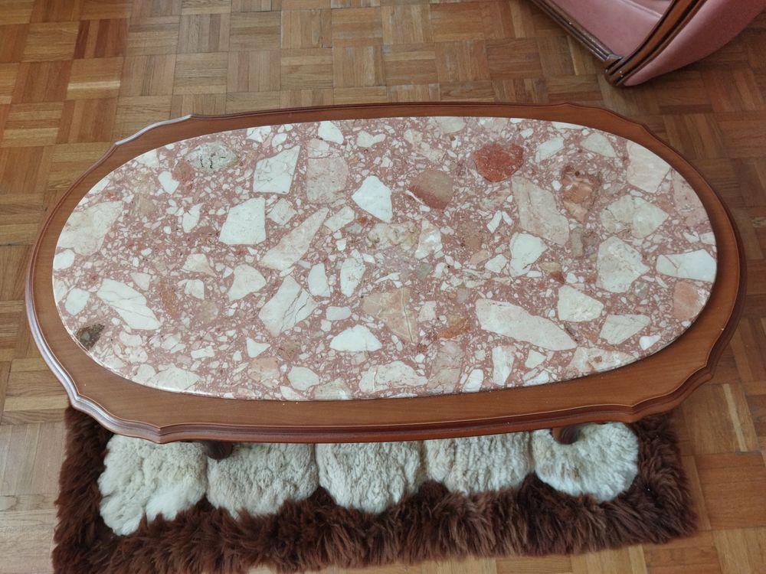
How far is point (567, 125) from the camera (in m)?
1.111
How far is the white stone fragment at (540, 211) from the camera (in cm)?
103.5
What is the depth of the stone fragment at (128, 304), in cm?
102.4
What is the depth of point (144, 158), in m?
1.073
